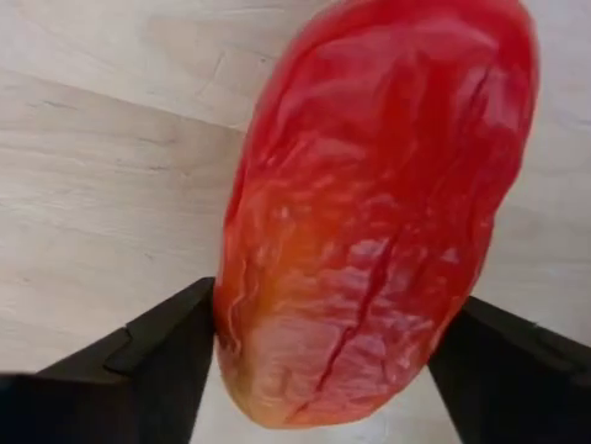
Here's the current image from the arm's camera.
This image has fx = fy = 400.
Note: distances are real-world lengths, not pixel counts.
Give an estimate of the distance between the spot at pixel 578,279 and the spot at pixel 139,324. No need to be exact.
146 millimeters
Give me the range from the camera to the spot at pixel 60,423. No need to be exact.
41 millimeters
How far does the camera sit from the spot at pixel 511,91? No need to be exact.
67 millimeters
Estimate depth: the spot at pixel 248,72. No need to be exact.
110 millimeters
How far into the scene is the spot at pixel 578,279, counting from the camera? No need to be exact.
144 millimeters
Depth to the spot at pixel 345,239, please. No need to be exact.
73 millimeters
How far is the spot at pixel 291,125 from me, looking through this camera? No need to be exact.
71 millimeters
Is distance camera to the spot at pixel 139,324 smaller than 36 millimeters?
Nope
